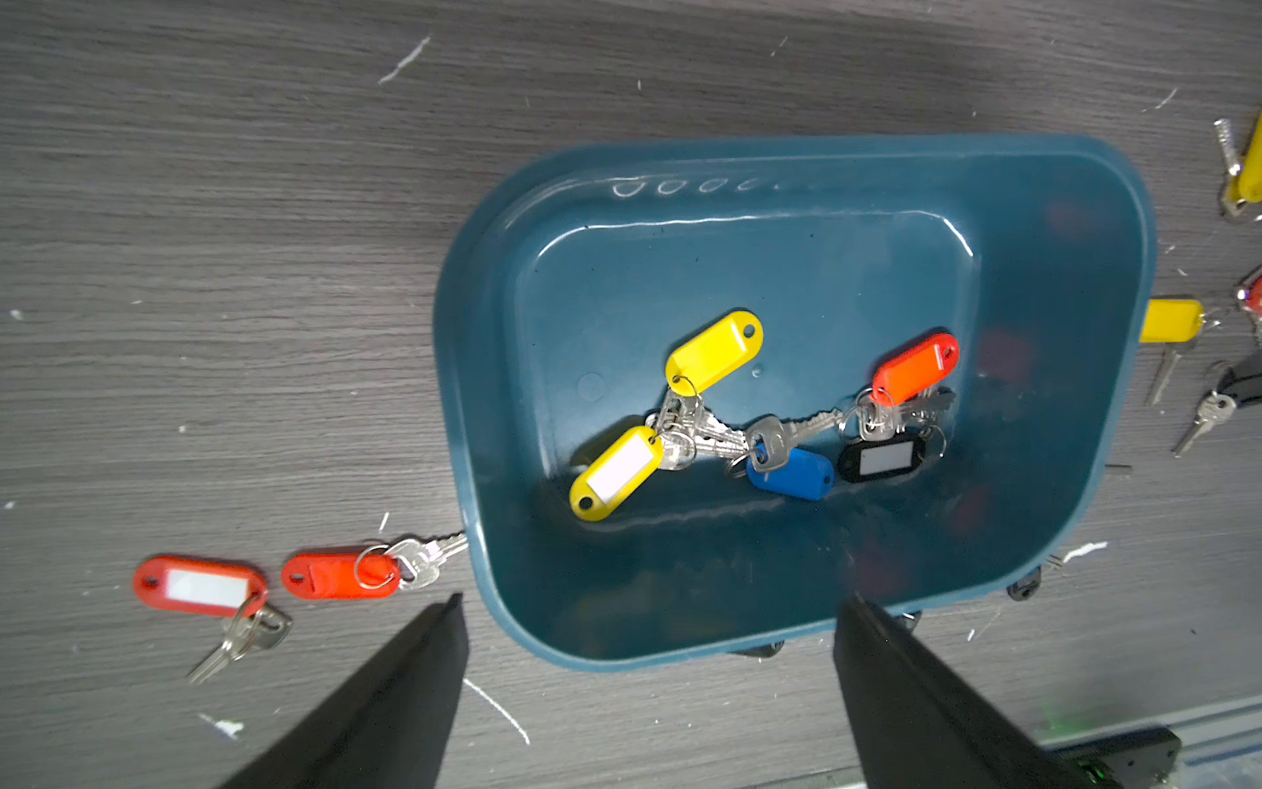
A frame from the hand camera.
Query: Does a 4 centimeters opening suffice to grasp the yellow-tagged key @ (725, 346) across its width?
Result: Yes.
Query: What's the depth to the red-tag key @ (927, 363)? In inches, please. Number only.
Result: 8.5
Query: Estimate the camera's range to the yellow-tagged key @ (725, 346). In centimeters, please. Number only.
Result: 19.5
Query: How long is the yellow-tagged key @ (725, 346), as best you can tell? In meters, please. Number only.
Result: 0.049
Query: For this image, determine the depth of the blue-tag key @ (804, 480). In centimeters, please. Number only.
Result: 21.9
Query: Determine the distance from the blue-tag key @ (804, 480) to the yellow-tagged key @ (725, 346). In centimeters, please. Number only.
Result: 7.8
